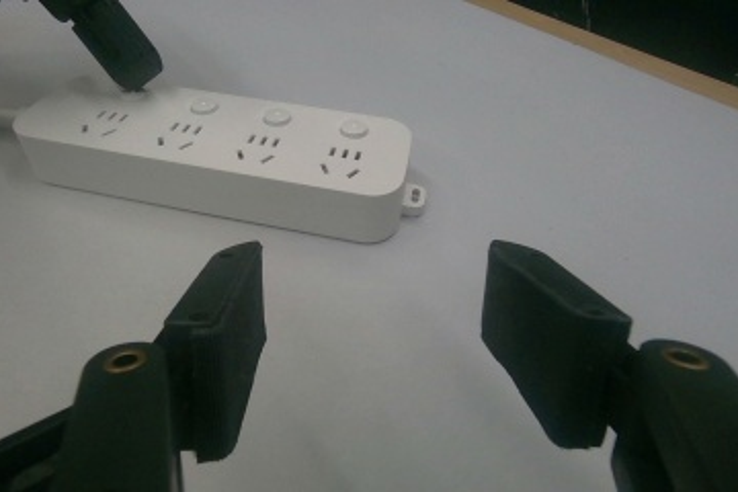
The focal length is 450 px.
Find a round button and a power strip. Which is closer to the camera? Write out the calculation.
Round button: at (277, 117), depth: about 23.4 cm
Power strip: at (290, 167), depth: about 20.9 cm
Comparison: 20.9 < 23.4
Answer: power strip
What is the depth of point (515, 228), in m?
0.230
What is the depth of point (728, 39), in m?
1.044
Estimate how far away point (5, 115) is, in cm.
26.7
